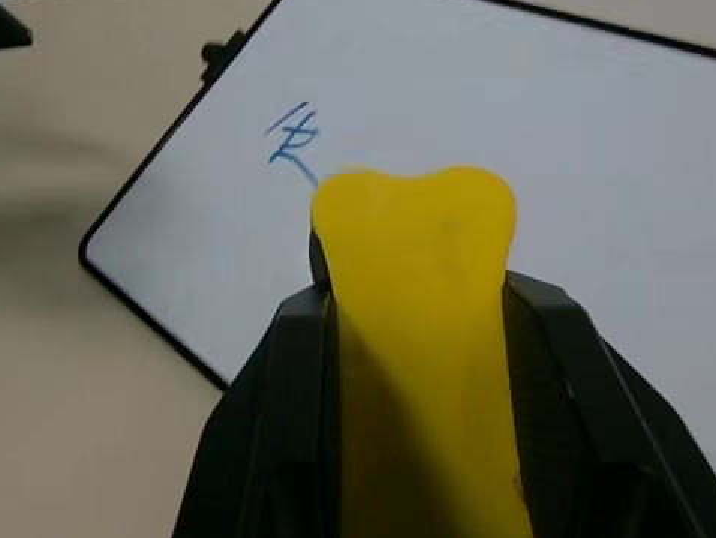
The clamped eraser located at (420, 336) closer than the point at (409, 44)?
Yes.
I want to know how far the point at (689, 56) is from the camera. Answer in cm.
Somewhere near 21 centimeters.
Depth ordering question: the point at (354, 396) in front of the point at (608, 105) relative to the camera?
Yes.
